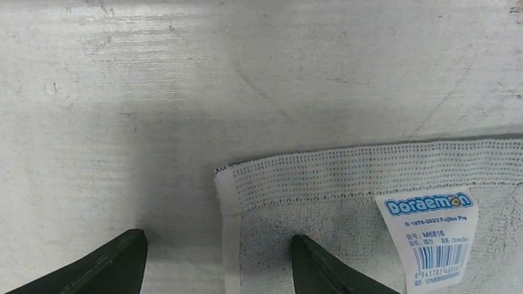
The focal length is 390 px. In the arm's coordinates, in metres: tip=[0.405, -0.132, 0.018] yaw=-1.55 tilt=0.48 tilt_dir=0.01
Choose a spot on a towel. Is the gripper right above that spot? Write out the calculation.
Towel: at (317, 195)
Spot straight below the gripper: (217, 238)
Error right in the image ≈ 0.037 m
Error up in the image ≈ 0.018 m
Image right, in the arm's axes = (cos(yaw), sin(yaw)) = (cos(-1.55), sin(-1.55)) = (0.021, -1.000)
Image up, in the arm's axes = (-sin(yaw), cos(yaw)) = (1.000, 0.021)
Move = error right × image right + error up × image up = 0.037 × (0.021, -1.000) + 0.018 × (1.000, 0.021) = (0.019, -0.037) m
New position = tip + move = (0.405, -0.132) + (0.019, -0.037) = (0.424, -0.169) m
Distance to move = √(0.019² + (-0.037)²) = 0.042 m
Lined up (within 0.02 m)? 0.042 ≥ 0.02, so no
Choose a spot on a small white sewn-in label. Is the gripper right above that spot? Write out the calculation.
Small white sewn-in label: at (432, 223)
Spot straight below the gripper: (217, 238)
Error right in the image ≈ 0.081 m
Error up in the image ≈ 0.009 m
Image right, in the arm's axes = (cos(yaw), sin(yaw)) = (cos(-1.55), sin(-1.55)) = (0.021, -1.000)
Image up, in the arm's axes = (-sin(yaw), cos(yaw)) = (1.000, 0.021)
Move = error right × image right + error up × image up = 0.081 × (0.021, -1.000) + 0.009 × (1.000, 0.021) = (0.011, -0.081) m
New position = tip + move = (0.405, -0.132) + (0.011, -0.081) = (0.416, -0.213) m
Distance to move = √(0.011² + (-0.081)²) = 0.082 m
Lined up (within 0.02 m)? 0.082 ≥ 0.02, so no
